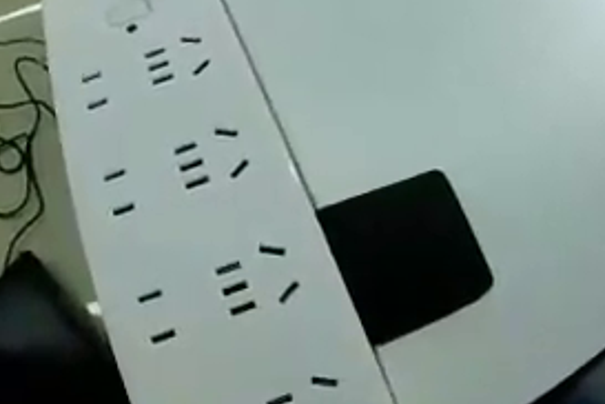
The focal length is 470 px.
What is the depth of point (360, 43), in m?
0.186
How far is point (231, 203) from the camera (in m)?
0.144
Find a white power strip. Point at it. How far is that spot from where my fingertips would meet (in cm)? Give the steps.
Where the fingertips would meet: at (261, 394), depth ≈ 12.4 cm
White power strip: at (227, 309), depth ≈ 13.4 cm
Forward = object depth − fingertip depth = 13.4 − 12.4 = 1.0 cm
Right of the fingertips ≈ -1.0 cm
Down from the fingertips ≈ -2.3 cm
Total distance = √(forward² + right² + down²) = √(1.0² + (-1.0)² + (-2.3)²) = 2.7 cm
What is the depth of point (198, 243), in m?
0.140
